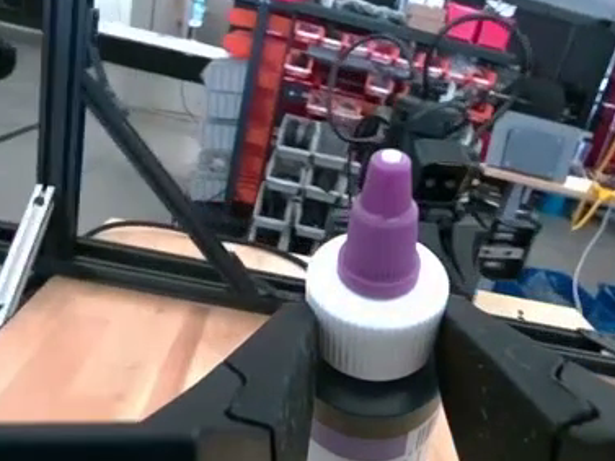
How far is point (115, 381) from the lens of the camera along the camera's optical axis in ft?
1.564

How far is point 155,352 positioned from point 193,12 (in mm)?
4511

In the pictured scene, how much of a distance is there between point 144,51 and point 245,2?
2.168m

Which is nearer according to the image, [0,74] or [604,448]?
[604,448]

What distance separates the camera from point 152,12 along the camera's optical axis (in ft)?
14.876

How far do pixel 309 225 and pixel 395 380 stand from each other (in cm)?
219.4

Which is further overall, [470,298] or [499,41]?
[499,41]

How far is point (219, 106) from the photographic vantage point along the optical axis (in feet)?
8.502

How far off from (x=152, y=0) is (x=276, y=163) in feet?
9.962

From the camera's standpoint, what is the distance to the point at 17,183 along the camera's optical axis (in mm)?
2774

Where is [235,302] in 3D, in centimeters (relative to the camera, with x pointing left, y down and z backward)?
(8.4, 8.5, -62.6)

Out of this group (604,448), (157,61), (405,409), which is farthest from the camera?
(157,61)

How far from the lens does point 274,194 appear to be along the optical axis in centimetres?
232.1

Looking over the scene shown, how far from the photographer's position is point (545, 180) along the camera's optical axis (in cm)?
219.6

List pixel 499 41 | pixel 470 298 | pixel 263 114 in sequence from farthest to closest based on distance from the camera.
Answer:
pixel 263 114 → pixel 499 41 → pixel 470 298

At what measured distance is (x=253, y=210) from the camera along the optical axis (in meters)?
2.532

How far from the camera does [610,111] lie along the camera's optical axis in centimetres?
435.3

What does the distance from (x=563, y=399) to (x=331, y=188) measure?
2.187 m

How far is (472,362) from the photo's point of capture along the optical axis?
0.269 feet

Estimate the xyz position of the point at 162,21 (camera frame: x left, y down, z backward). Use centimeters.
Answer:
(124.9, -180.2, -456.4)

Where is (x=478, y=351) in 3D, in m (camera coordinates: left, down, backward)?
(-0.026, 0.019, -0.080)

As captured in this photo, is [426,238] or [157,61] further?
[157,61]

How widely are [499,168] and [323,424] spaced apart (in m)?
2.270
